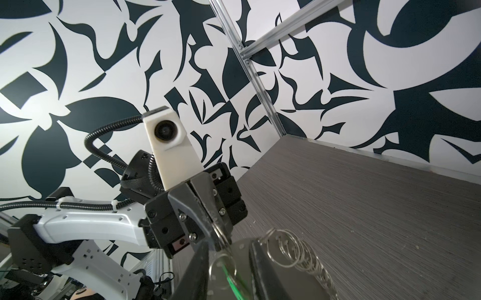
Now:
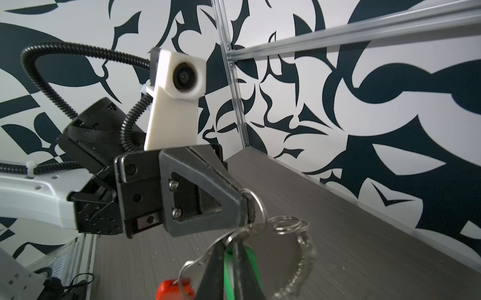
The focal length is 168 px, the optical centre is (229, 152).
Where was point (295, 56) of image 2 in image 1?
[307, 29]
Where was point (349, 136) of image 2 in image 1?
[396, 92]
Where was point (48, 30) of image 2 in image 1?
[104, 93]
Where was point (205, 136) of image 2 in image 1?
[239, 136]
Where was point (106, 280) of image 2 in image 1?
hidden
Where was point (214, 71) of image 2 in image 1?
[233, 74]
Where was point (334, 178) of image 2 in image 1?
[390, 145]
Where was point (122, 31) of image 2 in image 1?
[151, 72]
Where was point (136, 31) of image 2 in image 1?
[160, 68]
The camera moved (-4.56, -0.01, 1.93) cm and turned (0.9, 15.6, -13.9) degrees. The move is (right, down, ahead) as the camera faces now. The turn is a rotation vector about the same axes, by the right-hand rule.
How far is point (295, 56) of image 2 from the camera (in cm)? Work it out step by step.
Match in image 1: (307, 29)
Lens distortion: small, but non-square pixels can throw off triangulation
Estimated depth ≈ 48.7 cm
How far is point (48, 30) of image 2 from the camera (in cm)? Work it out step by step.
Match in image 1: (104, 93)
Lens distortion: small, but non-square pixels can throw off triangulation
Estimated depth ≈ 44.7 cm
